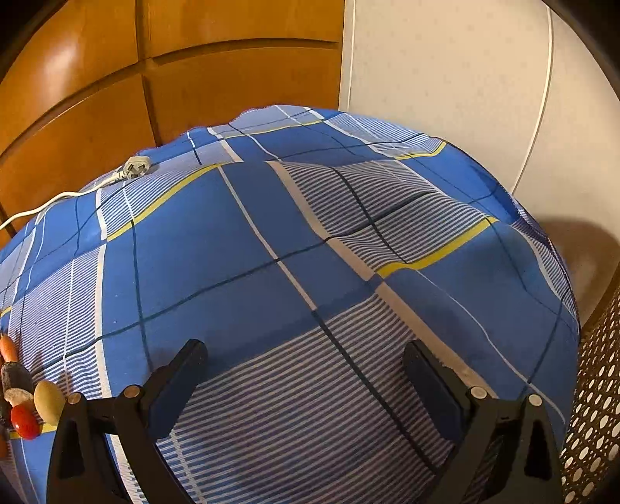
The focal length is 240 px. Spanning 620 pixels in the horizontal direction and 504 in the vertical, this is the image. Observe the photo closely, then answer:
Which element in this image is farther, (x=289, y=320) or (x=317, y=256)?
(x=317, y=256)

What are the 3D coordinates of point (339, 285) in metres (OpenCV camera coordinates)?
(0.020, 0.008, 0.138)

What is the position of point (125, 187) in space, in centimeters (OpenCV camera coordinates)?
(-18.0, -8.3, 17.8)

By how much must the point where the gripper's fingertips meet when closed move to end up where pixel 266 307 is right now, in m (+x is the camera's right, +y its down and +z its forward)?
(-0.023, -0.016, 0.001)

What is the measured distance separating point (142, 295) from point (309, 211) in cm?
13.4

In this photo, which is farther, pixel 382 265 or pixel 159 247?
pixel 159 247

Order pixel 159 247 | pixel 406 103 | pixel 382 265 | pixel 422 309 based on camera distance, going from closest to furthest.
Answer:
pixel 422 309, pixel 382 265, pixel 159 247, pixel 406 103

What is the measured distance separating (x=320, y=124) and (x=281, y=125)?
0.063 metres

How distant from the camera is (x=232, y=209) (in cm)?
17.6

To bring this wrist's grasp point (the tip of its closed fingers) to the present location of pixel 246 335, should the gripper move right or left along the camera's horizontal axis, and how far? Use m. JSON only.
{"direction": "left", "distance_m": 0.032}

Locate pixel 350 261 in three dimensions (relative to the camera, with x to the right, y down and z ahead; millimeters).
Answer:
(28, -6, 147)

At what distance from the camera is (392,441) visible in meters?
0.082

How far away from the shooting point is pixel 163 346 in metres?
0.111

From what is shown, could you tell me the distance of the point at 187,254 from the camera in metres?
0.154

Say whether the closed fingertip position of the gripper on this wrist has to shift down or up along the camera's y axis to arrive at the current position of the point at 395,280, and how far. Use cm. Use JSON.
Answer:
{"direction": "up", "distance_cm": 3.1}

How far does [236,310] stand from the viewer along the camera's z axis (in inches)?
5.04

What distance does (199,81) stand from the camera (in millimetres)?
278

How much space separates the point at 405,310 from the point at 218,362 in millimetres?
99

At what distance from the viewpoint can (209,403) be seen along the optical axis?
9.3 cm

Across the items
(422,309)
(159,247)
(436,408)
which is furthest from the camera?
(159,247)

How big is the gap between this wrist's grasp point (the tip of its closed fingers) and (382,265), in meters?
0.061

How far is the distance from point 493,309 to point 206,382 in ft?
0.582

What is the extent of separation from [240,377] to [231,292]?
52 millimetres

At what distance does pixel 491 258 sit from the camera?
0.146 m

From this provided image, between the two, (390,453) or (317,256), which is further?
(317,256)

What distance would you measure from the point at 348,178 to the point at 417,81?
12.83 inches

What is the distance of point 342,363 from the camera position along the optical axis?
0.360 ft
